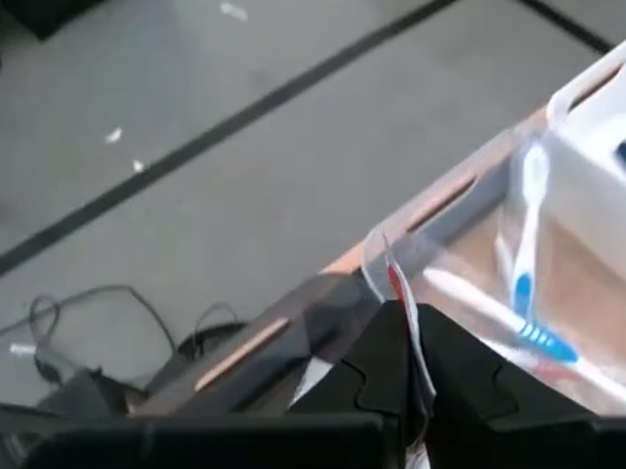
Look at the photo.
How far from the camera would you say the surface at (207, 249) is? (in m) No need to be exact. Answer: ~1.4 m
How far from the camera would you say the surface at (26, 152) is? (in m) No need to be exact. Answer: ~1.7 m
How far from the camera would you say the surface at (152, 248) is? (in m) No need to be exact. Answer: ~1.4 m
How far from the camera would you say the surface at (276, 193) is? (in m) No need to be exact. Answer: ~1.4 m
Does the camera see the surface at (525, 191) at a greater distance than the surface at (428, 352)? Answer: yes
